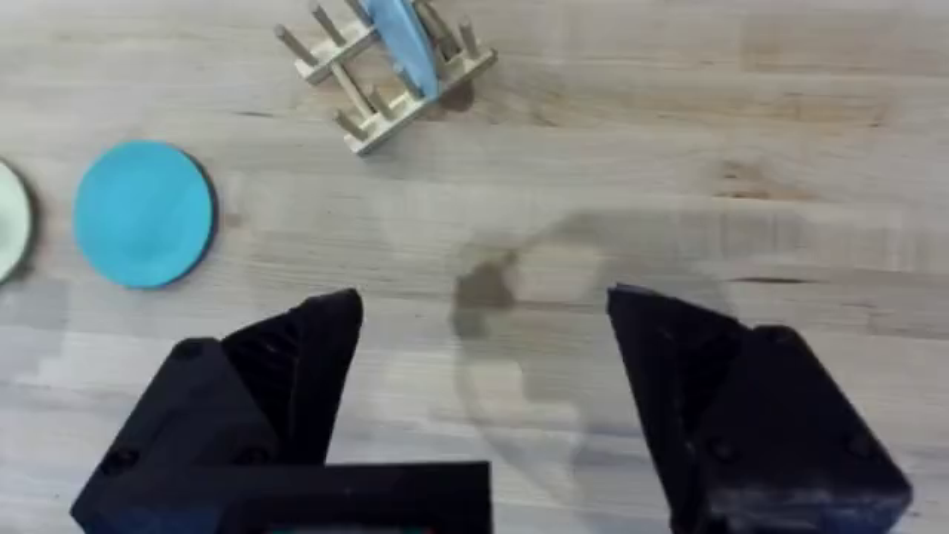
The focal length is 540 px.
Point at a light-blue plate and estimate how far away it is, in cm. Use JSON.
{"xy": [143, 214], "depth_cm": 42.9}
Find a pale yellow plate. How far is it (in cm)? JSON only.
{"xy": [15, 200], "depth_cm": 43.8}
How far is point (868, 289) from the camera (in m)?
0.383
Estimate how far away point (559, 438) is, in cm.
40.2
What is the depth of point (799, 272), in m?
0.387
